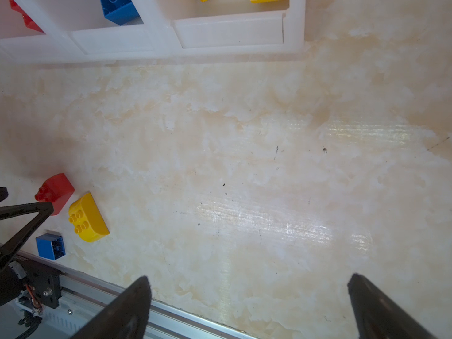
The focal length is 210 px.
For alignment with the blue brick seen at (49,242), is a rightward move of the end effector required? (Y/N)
N.
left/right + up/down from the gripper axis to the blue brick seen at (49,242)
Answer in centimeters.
Left: 31.2 centimeters; down: 15.4 centimeters.
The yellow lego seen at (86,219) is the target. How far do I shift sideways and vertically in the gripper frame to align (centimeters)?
Left: 22.5 centimeters; down: 9.9 centimeters.
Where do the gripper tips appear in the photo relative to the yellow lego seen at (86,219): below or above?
Below.
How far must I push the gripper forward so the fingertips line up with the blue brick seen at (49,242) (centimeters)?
Roughly 18.2 centimeters.
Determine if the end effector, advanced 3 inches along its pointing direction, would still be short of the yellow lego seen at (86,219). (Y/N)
Y.
